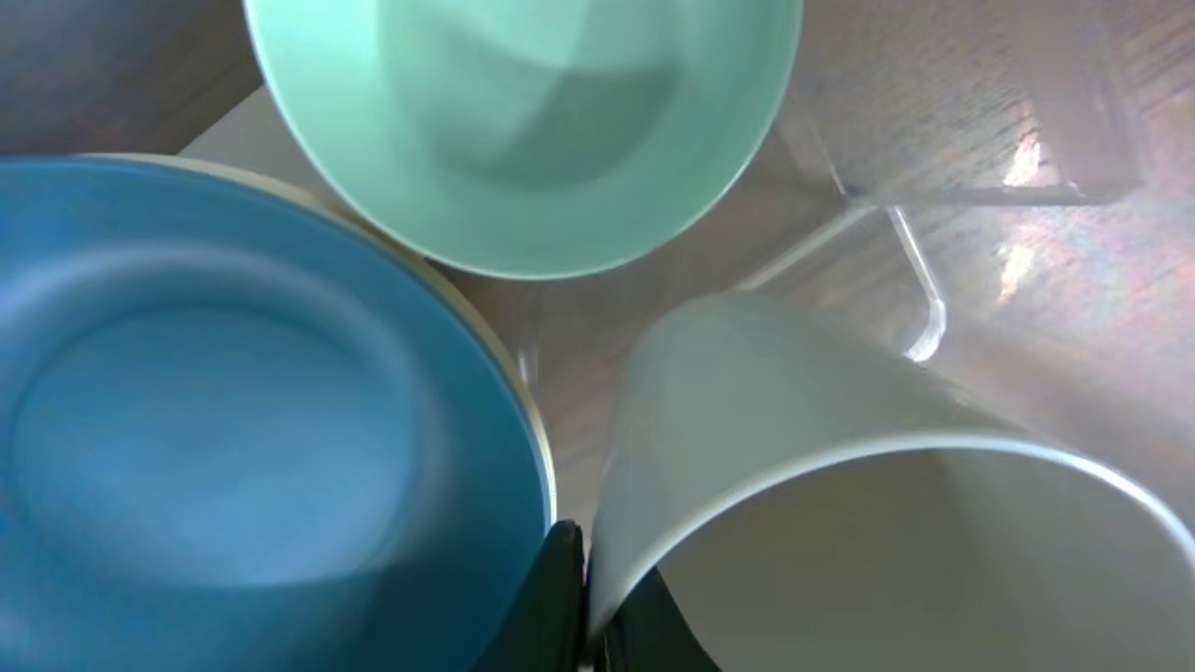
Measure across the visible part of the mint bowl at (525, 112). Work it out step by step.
Physical size: about 10.8 cm
Edges: (295, 140), (762, 140)
Apparent size = 762 - 295 = 467 px
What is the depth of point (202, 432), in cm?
19.8
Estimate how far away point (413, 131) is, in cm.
18.1
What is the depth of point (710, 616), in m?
0.13
